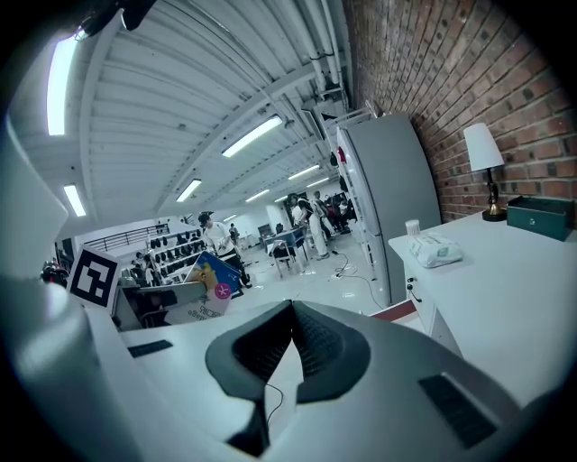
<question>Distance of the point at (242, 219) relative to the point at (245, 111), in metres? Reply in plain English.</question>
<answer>A string stretched from the point at (245, 111) to the point at (242, 219) would measure 3.567 metres.</answer>
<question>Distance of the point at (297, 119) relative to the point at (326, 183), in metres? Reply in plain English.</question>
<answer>A string stretched from the point at (326, 183) to the point at (297, 119) would measure 2.438 metres.</answer>
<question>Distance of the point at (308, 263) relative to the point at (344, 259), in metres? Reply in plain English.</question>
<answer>A string stretched from the point at (344, 259) to the point at (308, 263) would measure 0.854 metres.</answer>
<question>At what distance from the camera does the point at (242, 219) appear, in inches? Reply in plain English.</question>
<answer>From the lens, the point at (242, 219) is about 188.9 inches away.</answer>
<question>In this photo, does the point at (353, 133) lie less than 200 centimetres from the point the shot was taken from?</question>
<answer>Yes</answer>
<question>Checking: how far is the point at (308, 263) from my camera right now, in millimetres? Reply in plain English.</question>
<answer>Along the camera's viewing axis, the point at (308, 263) is 3046 millimetres out.</answer>
